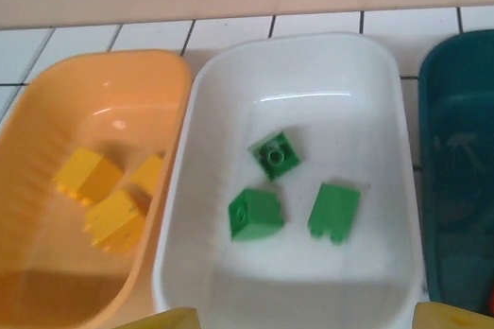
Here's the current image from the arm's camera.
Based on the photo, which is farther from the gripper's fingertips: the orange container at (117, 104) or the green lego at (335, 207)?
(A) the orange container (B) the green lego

A

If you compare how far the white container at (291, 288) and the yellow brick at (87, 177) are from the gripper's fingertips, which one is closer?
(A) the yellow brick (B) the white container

B

